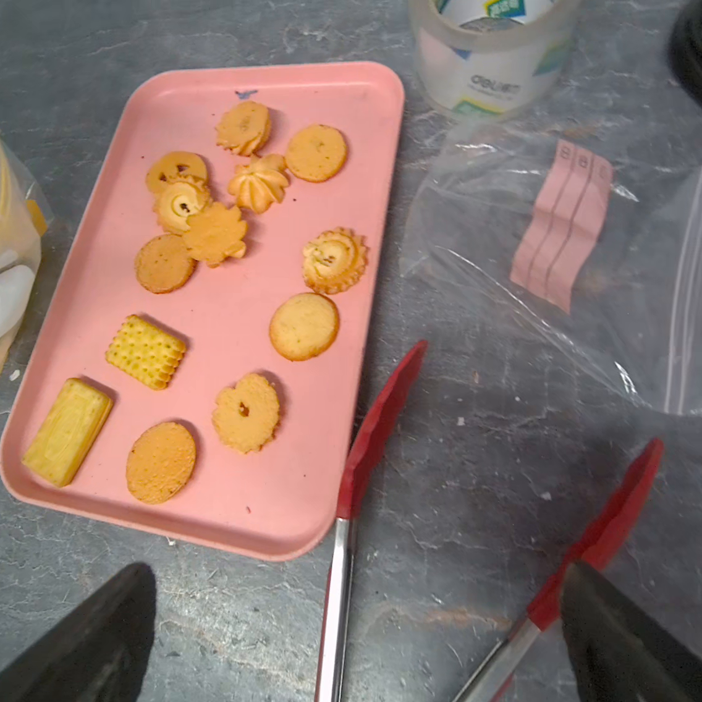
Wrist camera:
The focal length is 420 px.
(1) Is the tray at pixel (x=372, y=193) inside 0.1 metres of the manipulator's finger tips?
Solution: no
